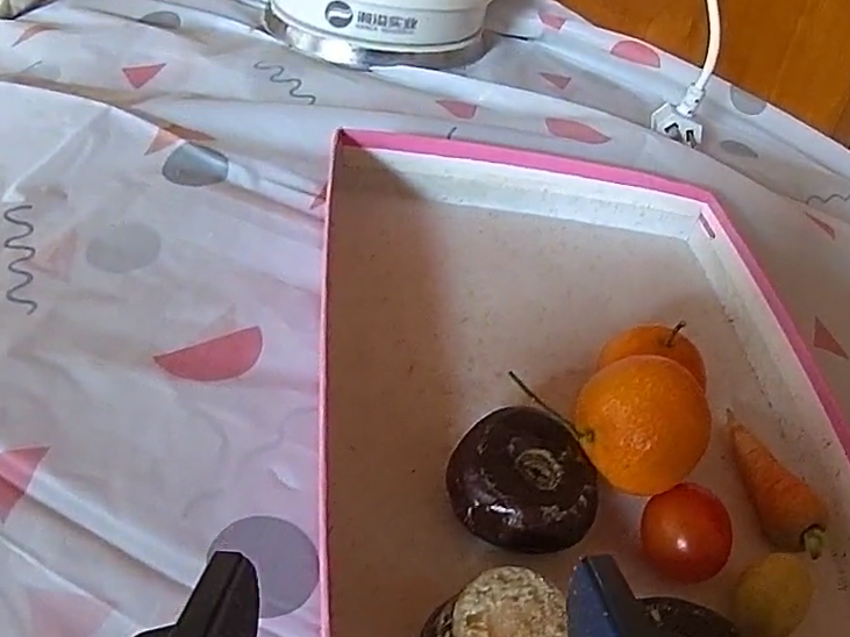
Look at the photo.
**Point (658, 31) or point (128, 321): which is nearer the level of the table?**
point (128, 321)

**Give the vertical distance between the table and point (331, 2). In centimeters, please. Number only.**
3

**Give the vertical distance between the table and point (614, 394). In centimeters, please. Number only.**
4

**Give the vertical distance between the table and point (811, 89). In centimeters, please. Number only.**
5

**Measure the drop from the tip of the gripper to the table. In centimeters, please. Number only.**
6

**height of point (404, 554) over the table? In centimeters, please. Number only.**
0

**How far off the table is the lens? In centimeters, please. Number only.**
18

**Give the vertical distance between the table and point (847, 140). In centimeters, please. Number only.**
2

